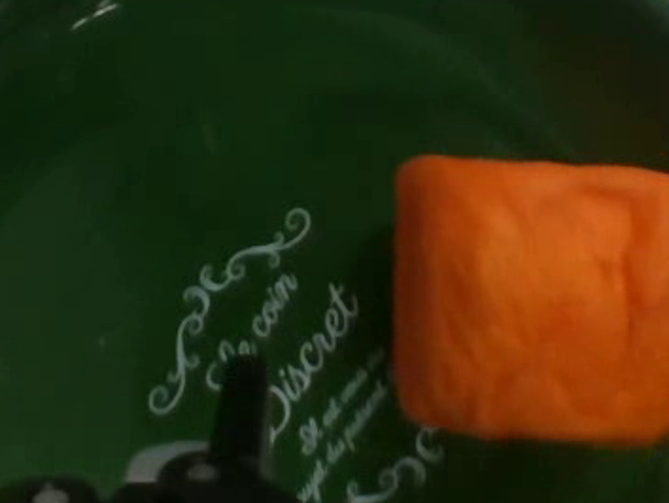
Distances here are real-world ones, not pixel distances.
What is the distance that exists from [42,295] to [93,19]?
62mm

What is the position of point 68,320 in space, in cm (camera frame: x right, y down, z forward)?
(-5.8, 1.5, 25.2)

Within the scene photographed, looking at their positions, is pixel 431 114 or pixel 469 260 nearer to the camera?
pixel 469 260

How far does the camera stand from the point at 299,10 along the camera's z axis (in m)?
0.26

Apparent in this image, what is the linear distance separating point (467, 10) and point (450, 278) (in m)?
0.08

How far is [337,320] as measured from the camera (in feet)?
0.83

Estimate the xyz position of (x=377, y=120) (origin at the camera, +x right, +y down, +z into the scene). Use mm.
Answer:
(10, -30, 258)

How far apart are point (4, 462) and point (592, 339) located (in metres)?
0.13

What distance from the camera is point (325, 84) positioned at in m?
0.26

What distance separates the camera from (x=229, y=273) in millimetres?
255

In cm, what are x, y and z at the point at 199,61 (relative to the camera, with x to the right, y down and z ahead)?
(-3.1, -4.3, 25.7)

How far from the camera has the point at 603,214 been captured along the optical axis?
19.8cm

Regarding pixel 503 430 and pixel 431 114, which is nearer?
pixel 503 430

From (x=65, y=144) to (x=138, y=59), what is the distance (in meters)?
0.03

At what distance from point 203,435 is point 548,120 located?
104 millimetres

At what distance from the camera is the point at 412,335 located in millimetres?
212

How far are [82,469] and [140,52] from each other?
93mm

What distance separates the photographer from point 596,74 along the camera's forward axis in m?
0.25

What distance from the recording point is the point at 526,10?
0.25m

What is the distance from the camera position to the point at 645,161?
252mm

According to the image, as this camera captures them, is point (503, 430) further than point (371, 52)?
No
